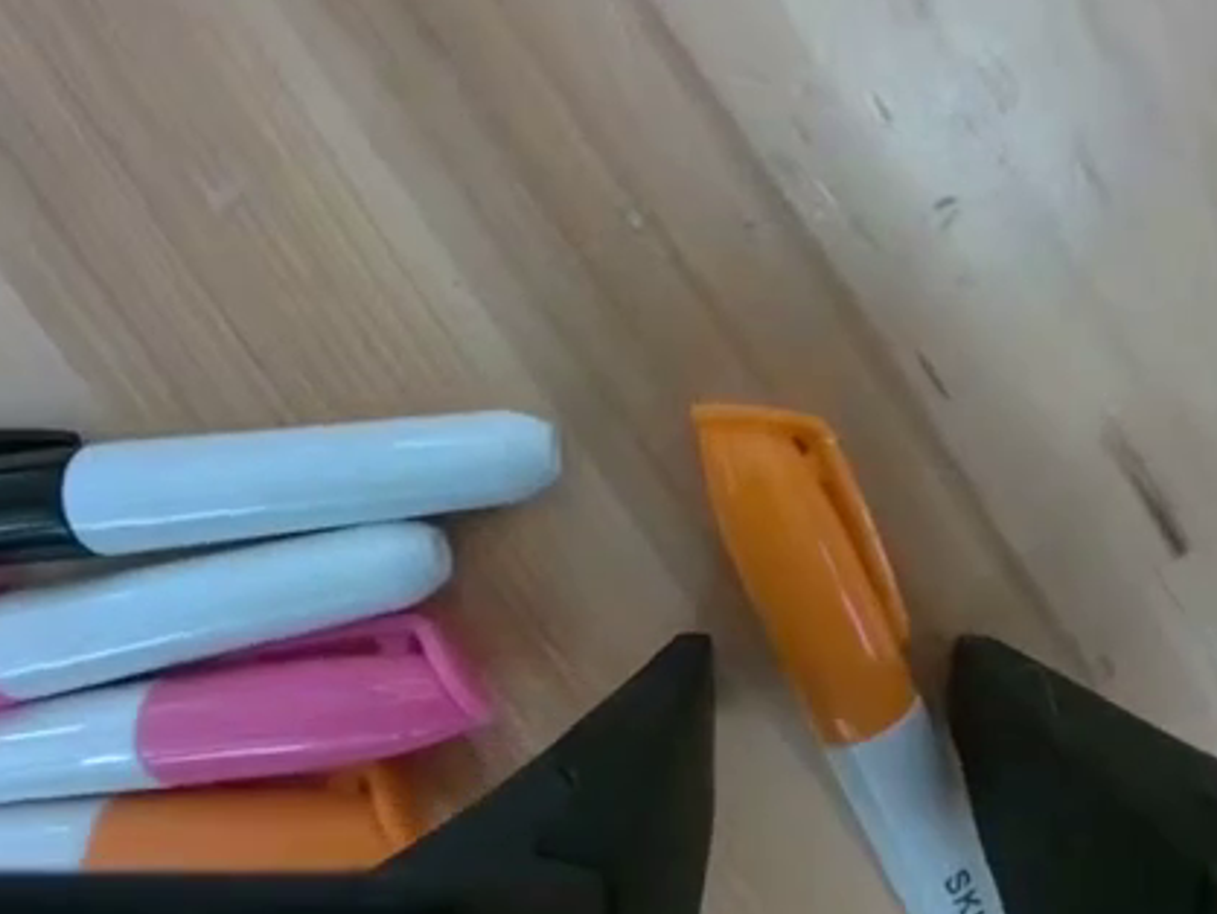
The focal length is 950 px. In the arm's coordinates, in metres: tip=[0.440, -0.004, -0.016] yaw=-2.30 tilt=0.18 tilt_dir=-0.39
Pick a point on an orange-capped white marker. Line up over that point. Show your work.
Orange-capped white marker: at (805, 542)
Where the gripper would land: (835, 661)
Offset right in the picture: about -0.005 m
Offset up in the picture: about 0.017 m
Picture right, in the arm's axes = (cos(yaw), sin(yaw)) = (cos(-2.30), sin(-2.30)) = (-0.666, -0.746)
Picture up, in the arm's axes = (-sin(yaw), cos(yaw)) = (0.746, -0.666)
Move = offset right * picture right + offset up * picture up = -0.005 * (-0.666, -0.746) + 0.017 * (0.746, -0.666) = (0.016, -0.008) m
Goal = tip + move = (0.440, -0.004) + (0.016, -0.008) = (0.456, -0.012) m
Length of the move = sqrt(0.016^2 + (-0.008)^2) = 0.018 m
Lined up before moving (within 0.02 m)? 0.018 < 0.02, so yes
